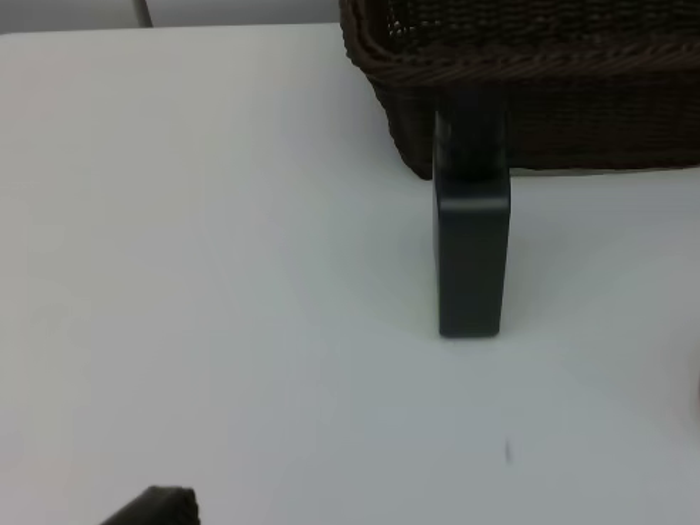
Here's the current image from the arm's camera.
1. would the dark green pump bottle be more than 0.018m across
Yes.
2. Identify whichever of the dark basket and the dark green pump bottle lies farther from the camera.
the dark basket
